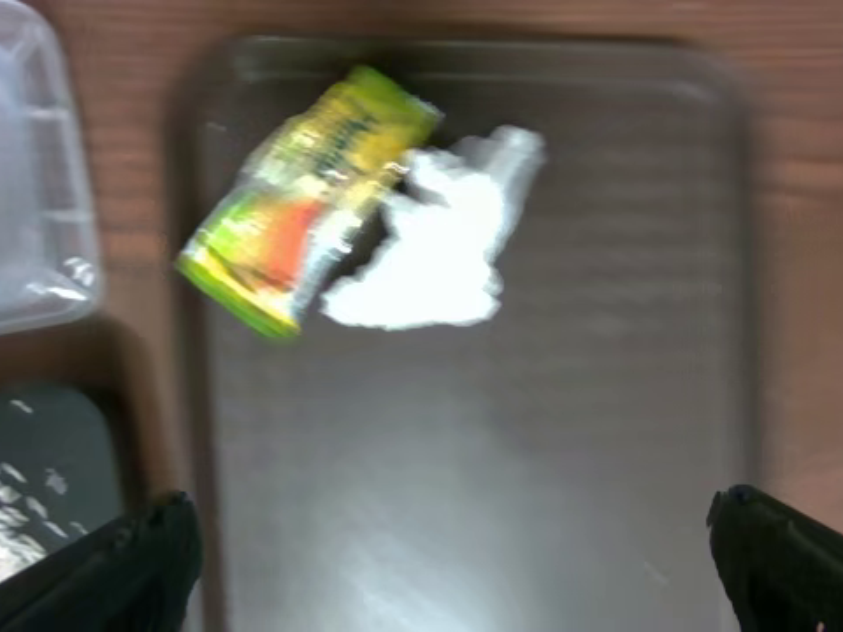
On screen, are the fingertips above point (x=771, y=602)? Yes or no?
Yes

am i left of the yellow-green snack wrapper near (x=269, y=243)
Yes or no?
No

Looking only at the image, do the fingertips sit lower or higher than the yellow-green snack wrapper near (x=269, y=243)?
Lower

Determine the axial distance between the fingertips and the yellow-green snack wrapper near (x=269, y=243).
Around 16.9 cm

